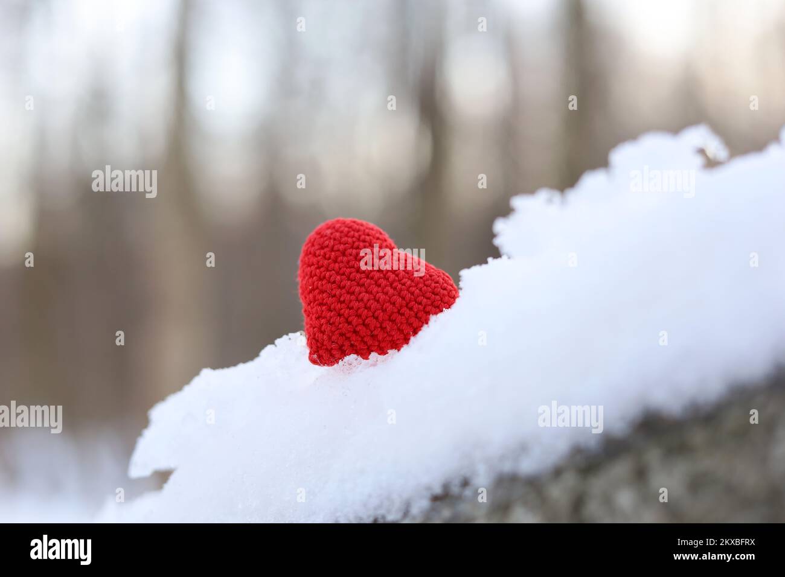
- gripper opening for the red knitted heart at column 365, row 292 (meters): 0.06
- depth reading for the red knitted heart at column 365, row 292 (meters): 0.27
